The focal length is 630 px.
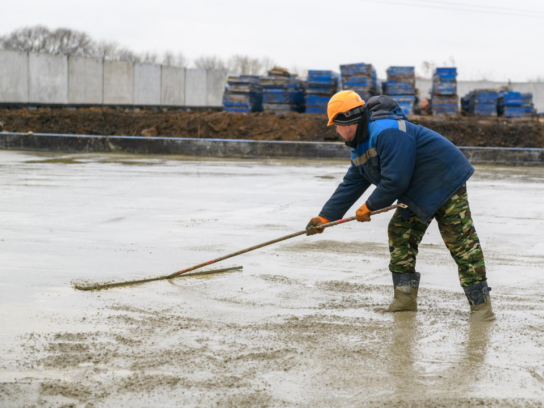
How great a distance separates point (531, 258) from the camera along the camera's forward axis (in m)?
5.79

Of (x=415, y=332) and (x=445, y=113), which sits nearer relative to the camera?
(x=415, y=332)

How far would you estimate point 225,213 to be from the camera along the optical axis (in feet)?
26.3

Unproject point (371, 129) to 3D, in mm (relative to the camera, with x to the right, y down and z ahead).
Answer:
(604, -453, 3826)

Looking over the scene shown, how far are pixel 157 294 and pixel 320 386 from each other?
1867mm

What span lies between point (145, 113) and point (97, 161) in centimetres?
783

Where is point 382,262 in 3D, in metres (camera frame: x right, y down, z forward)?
(0.98, 0.51, 5.57)

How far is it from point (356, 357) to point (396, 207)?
3.76 feet

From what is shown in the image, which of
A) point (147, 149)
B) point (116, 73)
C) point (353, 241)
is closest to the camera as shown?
point (353, 241)

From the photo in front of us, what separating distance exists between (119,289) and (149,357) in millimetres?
1416

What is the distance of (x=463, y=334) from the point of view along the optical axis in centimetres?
370

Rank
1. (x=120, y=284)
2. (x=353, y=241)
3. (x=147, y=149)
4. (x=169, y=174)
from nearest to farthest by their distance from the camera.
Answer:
(x=120, y=284) → (x=353, y=241) → (x=169, y=174) → (x=147, y=149)

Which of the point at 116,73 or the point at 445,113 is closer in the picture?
the point at 445,113

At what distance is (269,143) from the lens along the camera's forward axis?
18547 mm

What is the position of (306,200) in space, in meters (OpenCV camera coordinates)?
(0.52, -0.05, 9.35)

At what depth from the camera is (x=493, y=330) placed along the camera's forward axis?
12.4 ft

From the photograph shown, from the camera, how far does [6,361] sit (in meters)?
3.12

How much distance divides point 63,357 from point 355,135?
6.95ft

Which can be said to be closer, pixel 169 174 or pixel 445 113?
pixel 169 174

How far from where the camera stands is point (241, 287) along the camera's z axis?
4723 mm

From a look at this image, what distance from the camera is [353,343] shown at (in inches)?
138

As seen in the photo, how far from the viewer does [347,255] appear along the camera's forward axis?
5.83 m

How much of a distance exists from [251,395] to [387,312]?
5.20 feet
